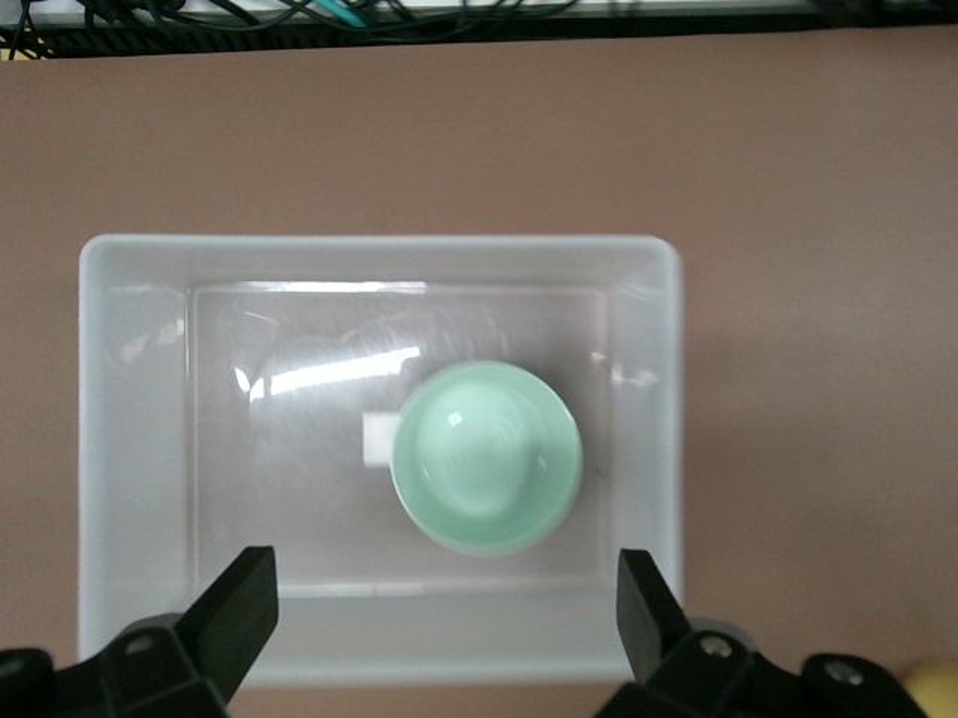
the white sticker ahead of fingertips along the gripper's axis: 24.9 centimetres
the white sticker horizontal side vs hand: left
